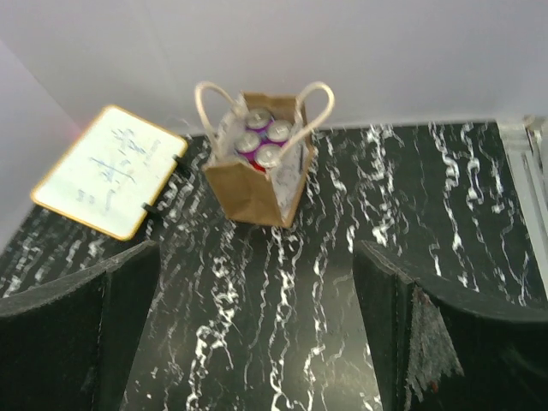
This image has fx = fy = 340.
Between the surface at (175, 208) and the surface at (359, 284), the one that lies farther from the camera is the surface at (175, 208).
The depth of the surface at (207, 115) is 85.6cm.
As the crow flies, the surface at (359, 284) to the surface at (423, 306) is 5.7cm.
